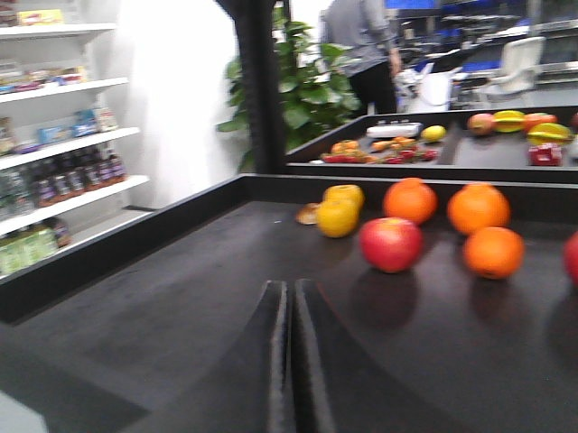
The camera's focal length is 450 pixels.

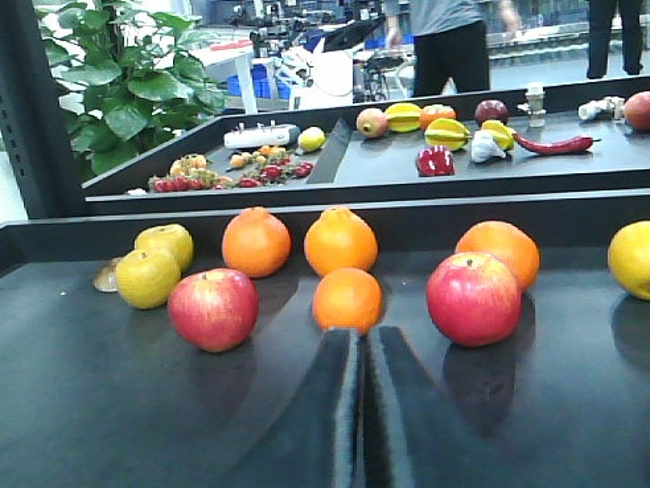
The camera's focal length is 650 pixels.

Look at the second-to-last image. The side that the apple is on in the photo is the right.
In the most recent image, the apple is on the left.
